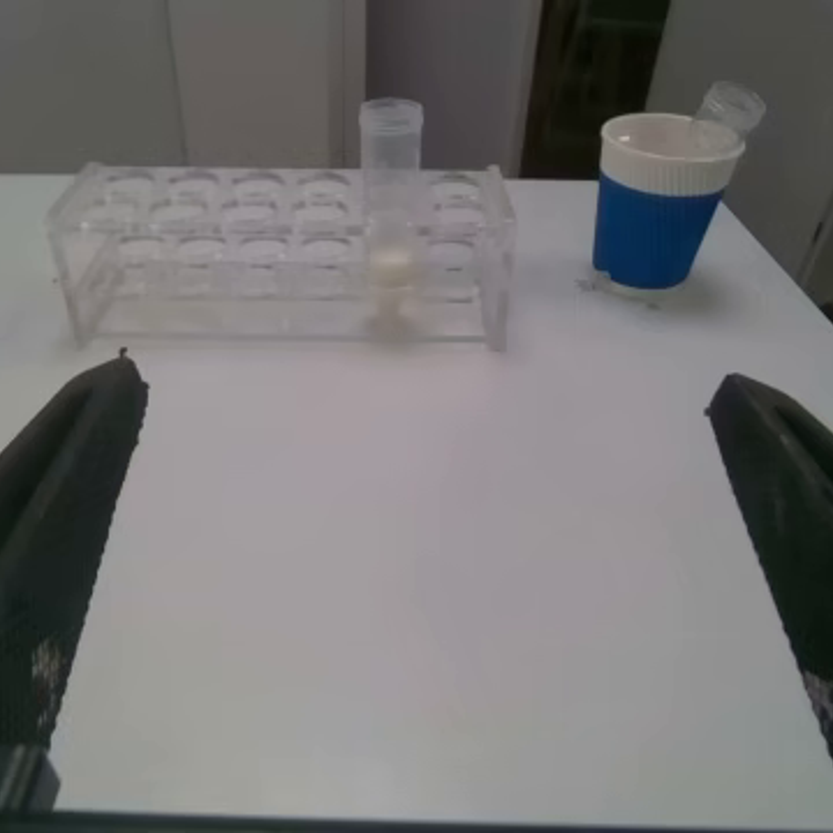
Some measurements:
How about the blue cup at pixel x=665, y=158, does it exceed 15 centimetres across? no
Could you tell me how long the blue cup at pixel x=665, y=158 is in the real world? 10.2 centimetres
